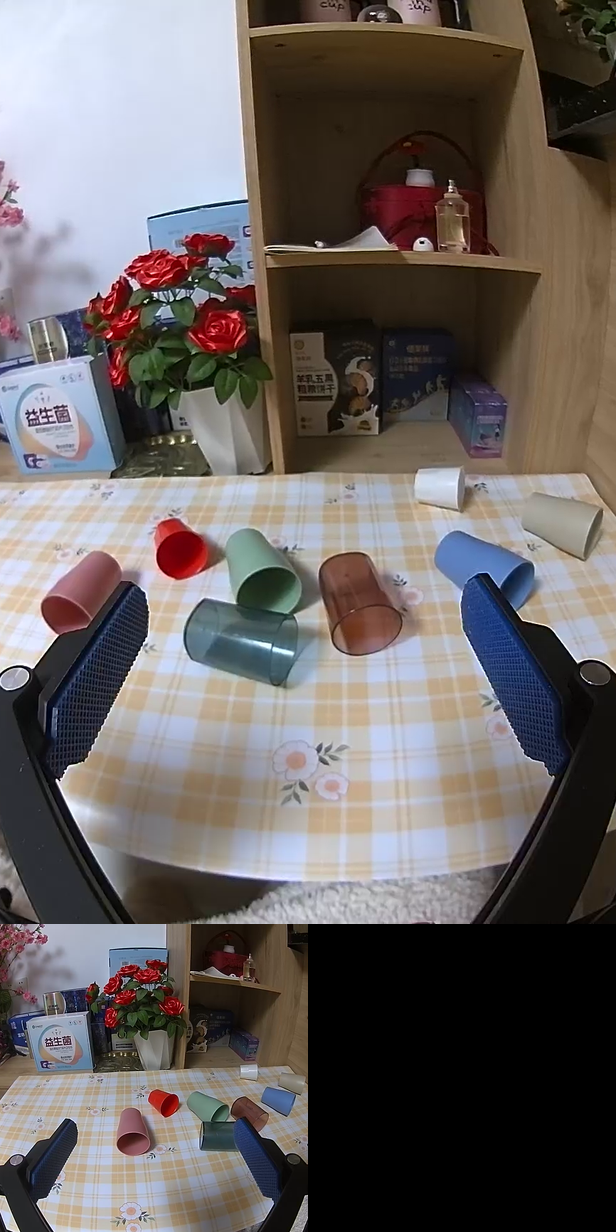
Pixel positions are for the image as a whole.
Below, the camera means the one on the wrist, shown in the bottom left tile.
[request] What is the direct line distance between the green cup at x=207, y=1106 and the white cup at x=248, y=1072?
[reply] 30.9 cm
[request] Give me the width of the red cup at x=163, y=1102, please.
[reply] 6.3 cm
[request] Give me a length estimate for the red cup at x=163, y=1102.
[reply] 9.0 cm
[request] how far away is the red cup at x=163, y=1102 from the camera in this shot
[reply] 53.9 cm
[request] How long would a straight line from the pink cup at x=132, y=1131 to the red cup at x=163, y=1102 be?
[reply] 18.0 cm
